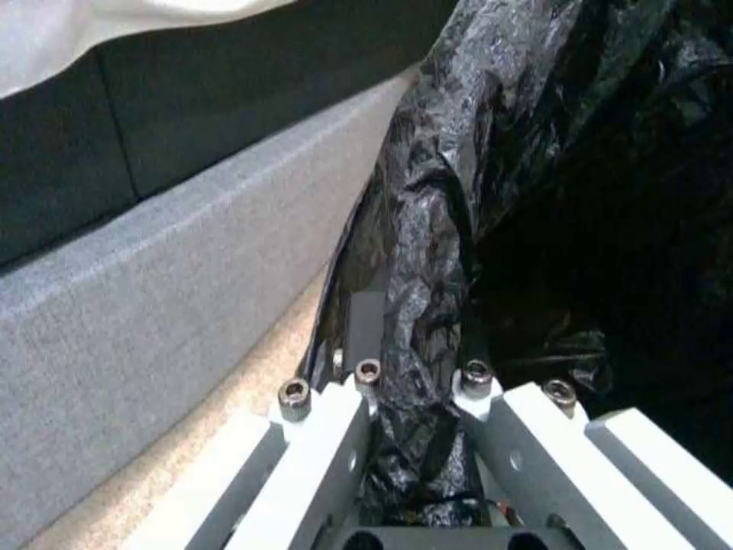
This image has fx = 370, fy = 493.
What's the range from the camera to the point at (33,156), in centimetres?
The depth is 25 centimetres.
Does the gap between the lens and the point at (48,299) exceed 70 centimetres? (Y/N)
N
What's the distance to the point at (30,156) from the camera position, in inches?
Maybe 10 inches.
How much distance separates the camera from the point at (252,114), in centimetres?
About 40 centimetres.
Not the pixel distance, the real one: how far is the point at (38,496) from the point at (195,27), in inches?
Looks like 13 inches.
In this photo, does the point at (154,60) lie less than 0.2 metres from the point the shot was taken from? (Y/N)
N
